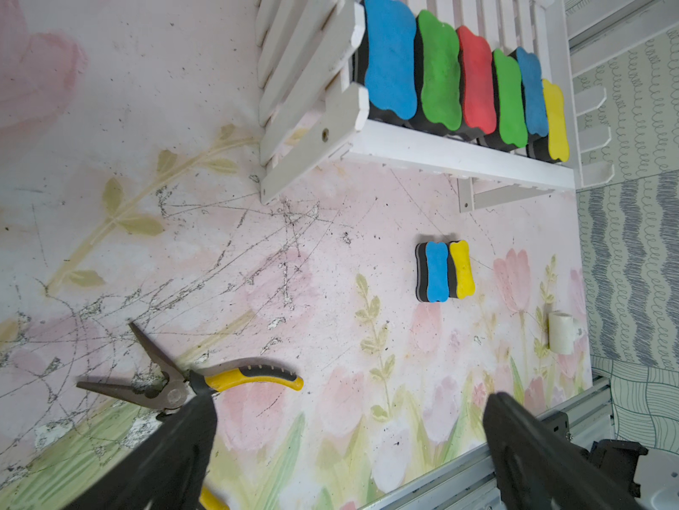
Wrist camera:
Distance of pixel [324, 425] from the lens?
292mm
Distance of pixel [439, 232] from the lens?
388mm
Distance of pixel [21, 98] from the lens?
202mm
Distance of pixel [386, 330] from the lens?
335mm
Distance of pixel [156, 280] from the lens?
233mm
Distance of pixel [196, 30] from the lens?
256mm
